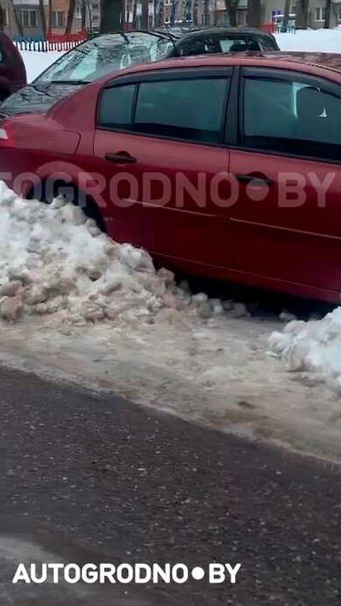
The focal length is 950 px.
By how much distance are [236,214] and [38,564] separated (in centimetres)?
299

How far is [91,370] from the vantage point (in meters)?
5.30

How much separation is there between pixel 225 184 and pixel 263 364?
1226 mm

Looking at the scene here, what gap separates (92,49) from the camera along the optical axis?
12255mm

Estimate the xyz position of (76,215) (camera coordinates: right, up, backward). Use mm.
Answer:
(-673, 625, -6761)

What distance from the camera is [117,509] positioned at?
12.6 ft

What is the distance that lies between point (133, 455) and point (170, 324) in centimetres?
185

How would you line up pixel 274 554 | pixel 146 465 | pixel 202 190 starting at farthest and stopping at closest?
pixel 202 190 > pixel 146 465 > pixel 274 554

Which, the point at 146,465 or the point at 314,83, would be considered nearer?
the point at 146,465

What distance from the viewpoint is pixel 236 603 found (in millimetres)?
3284

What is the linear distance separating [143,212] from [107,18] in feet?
58.0

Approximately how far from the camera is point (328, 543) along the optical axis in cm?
364

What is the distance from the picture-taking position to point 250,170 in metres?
5.82

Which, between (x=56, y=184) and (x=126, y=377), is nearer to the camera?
(x=126, y=377)

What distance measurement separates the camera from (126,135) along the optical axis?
6.58m

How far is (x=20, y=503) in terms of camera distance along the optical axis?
3891mm

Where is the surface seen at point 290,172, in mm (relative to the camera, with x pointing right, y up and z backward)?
(712, 778, -5652)

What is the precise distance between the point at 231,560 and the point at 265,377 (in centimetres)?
176

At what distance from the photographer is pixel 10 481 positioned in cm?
407

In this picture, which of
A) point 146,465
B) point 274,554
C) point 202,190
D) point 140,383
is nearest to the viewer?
point 274,554

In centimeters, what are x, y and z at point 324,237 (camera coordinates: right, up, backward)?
(89, 38, -553)

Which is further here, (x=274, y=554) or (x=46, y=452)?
(x=46, y=452)

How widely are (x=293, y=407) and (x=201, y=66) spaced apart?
8.58 ft
